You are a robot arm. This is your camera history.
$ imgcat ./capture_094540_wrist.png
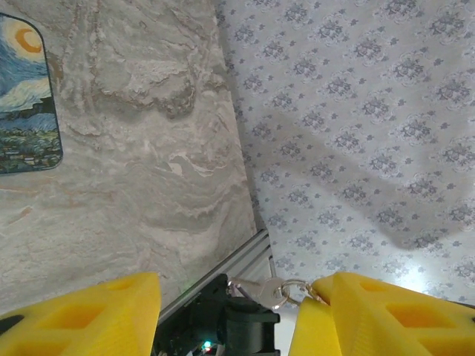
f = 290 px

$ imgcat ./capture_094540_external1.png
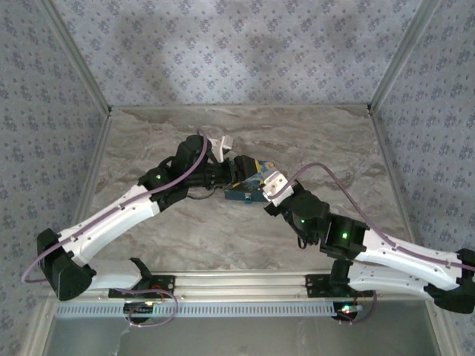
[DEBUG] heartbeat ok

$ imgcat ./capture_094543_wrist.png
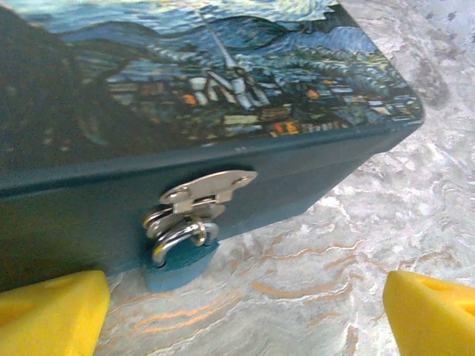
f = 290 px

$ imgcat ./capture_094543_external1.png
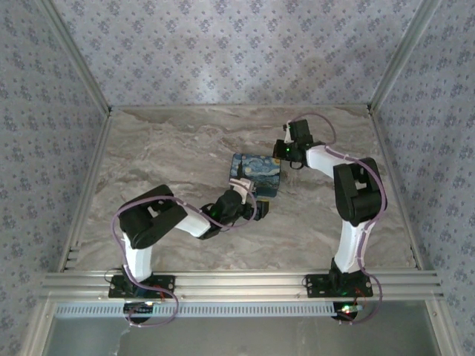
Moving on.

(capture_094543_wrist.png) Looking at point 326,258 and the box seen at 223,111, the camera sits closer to the box seen at 223,111.
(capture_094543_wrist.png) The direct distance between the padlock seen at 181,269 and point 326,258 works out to 7.9 cm.
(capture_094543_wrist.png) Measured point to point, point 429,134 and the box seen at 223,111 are 25.5 cm apart.
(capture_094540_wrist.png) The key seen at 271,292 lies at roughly 45.9 cm from the camera.
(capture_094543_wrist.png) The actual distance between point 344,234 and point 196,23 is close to 12.7 cm.
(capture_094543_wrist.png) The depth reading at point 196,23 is 7.7 cm.
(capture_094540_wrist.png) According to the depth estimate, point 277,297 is 44.3 cm from the camera.
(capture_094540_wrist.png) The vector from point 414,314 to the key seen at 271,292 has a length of 41.6 cm.
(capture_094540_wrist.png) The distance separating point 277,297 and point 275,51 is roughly 52.4 cm.
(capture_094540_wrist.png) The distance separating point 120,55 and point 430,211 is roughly 62.4 cm.
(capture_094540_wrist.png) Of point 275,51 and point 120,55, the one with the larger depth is point 275,51.
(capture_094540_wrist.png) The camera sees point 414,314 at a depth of 7.0 cm.
